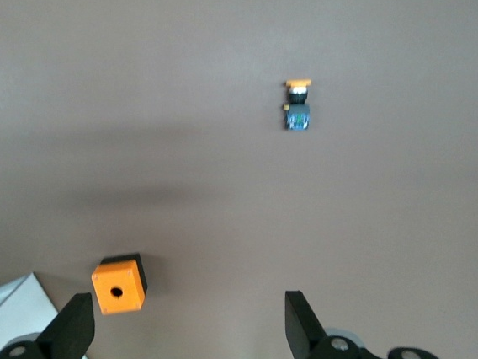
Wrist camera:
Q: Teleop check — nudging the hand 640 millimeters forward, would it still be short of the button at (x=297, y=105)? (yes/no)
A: No.
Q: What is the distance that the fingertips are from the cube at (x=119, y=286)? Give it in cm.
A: Roughly 43.7 centimeters.
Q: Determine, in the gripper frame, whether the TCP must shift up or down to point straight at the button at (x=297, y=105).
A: Up.
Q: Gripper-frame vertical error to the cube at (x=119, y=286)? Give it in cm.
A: 16.8 centimeters down.
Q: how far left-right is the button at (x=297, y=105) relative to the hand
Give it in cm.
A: 15.3 centimeters right.
